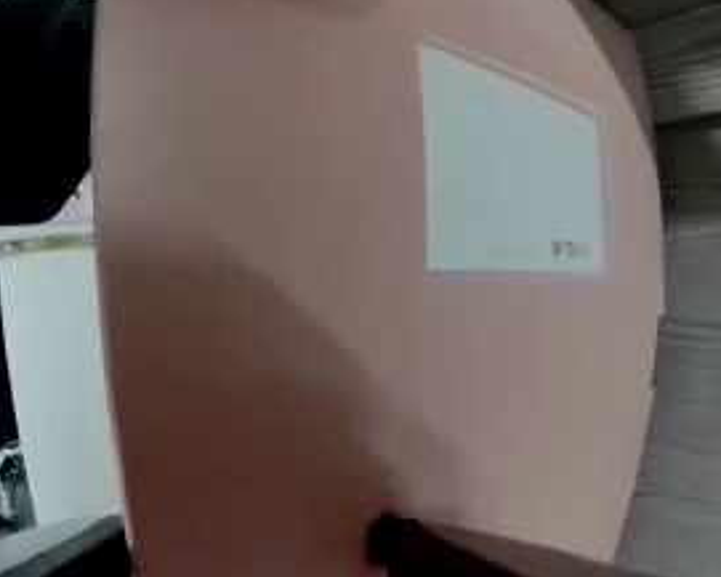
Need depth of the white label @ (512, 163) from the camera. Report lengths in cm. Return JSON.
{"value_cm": 11.4}

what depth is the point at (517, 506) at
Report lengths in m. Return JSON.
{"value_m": 0.115}

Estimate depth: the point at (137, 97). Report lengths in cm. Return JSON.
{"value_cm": 6.4}

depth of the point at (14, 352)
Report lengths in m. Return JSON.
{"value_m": 0.558}

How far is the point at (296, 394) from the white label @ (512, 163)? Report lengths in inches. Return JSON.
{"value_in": 3.4}

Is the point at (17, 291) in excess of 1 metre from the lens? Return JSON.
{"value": false}

